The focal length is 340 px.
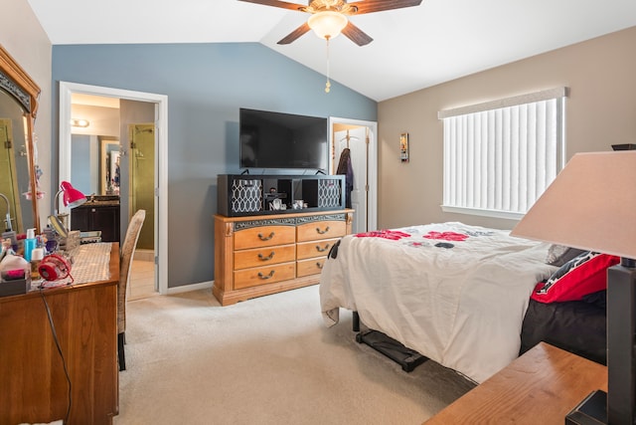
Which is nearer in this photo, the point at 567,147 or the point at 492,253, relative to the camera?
the point at 492,253

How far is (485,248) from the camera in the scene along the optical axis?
2.25 meters

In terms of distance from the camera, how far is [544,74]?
324cm

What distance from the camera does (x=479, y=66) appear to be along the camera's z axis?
3.66 m

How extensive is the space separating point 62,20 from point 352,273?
2992mm

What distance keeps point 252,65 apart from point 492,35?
2.60 meters

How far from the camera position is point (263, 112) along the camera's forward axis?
3.78 metres

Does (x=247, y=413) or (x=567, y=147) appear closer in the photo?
(x=247, y=413)

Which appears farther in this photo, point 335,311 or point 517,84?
point 517,84

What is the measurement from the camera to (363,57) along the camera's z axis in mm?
4000

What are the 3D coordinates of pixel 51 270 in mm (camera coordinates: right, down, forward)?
(-1193, 258, 1506)

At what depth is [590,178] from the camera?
2.41 feet

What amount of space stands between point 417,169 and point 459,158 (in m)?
0.61

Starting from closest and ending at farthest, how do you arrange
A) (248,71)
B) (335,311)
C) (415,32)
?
(335,311), (415,32), (248,71)

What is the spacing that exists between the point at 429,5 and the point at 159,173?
3.08 metres

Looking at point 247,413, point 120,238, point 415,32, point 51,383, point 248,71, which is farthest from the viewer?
point 120,238

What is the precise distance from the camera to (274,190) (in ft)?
13.3

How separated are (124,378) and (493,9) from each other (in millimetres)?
3876

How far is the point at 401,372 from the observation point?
2.15 metres

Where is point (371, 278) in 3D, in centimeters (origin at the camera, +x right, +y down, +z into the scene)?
(37, 46, 235)

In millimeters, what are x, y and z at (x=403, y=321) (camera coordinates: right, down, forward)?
(527, 671, 2066)

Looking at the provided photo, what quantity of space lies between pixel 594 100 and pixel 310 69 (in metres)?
3.12

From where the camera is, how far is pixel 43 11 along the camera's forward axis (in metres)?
2.45
